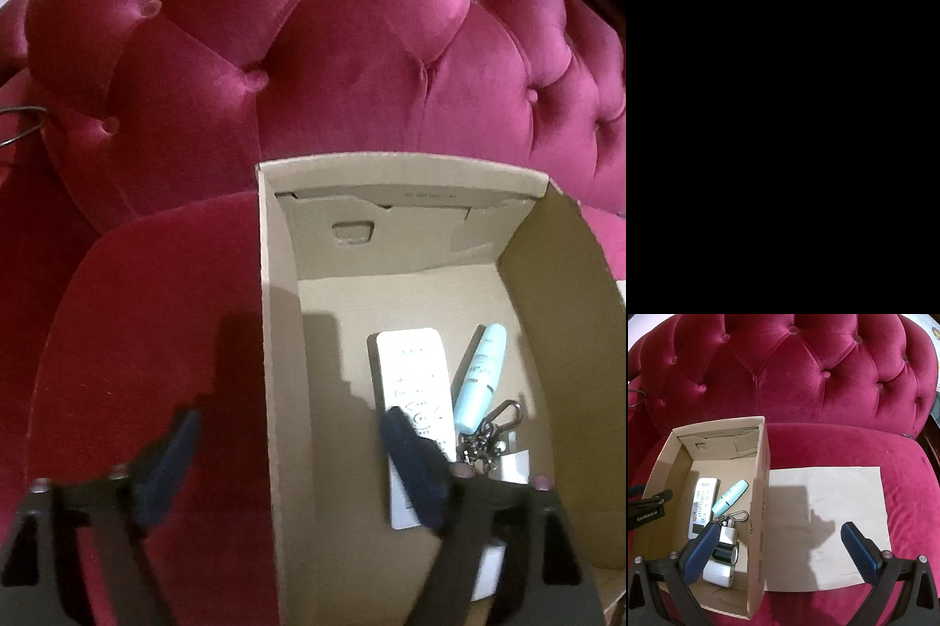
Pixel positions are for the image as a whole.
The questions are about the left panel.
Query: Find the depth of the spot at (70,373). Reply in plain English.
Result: From the look of it, the spot at (70,373) is 21.9 cm from the camera.
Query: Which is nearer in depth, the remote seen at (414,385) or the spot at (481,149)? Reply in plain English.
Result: Depth-wise, of the remote seen at (414,385) and the spot at (481,149), the nearer is the remote seen at (414,385).
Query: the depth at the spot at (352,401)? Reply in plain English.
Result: In camera coordinates, the spot at (352,401) has a depth of 20.1 cm.
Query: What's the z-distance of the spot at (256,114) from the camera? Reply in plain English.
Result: The depth of the spot at (256,114) is 26.4 cm.
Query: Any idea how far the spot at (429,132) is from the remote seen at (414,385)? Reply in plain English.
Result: Measured in 3D, the distance from the spot at (429,132) to the remote seen at (414,385) is 28.8 cm.
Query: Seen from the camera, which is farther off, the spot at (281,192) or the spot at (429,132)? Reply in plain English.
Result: Of the spot at (281,192) and the spot at (429,132), the camera is farther from the spot at (429,132).
